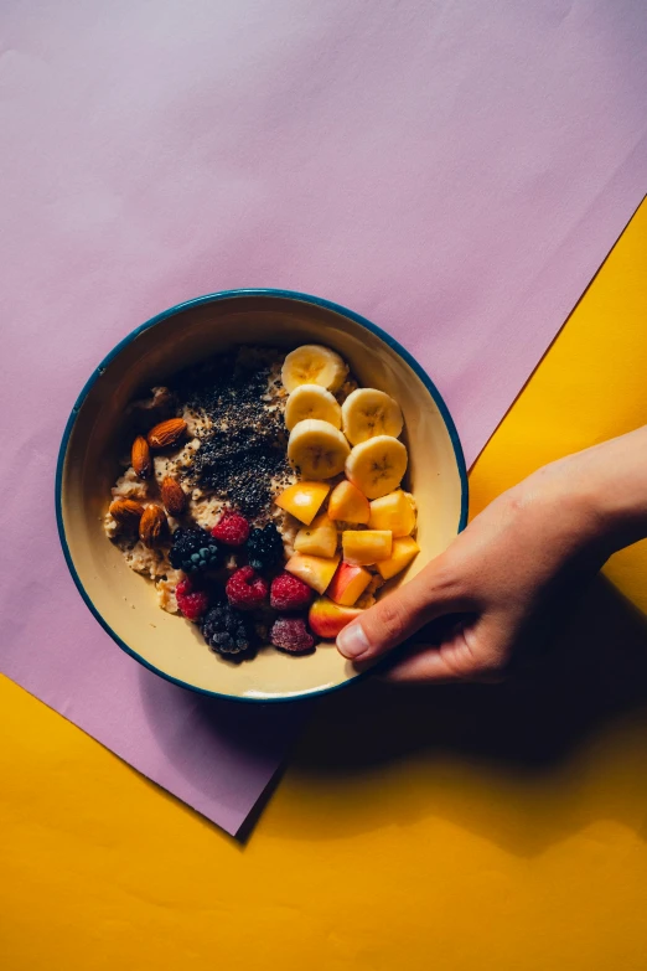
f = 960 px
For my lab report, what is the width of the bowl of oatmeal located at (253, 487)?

7.2 in

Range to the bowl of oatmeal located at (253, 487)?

17.0 in

